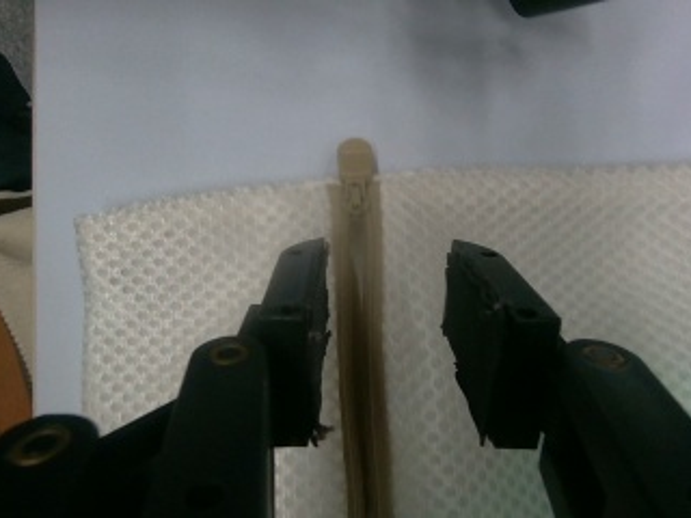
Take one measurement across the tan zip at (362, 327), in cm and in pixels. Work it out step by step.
Physical span ≈ 1.3 cm
Endpoints: (338, 329), (381, 327)
Apparent span = √((381 - 338)² + (329 - 327)²) = 43 px
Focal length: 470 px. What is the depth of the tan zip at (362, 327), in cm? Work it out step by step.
Depth = focal length · physical span / apparent span = 470 · 1.3 / 43 = 14.2 cm
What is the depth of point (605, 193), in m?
0.144
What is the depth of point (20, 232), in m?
0.210
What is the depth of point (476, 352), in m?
0.085
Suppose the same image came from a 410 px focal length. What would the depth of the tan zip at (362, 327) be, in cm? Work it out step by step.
Depth = focal length · physical span / apparent span = 410 · 1.3 / 43 = 12.4 cm
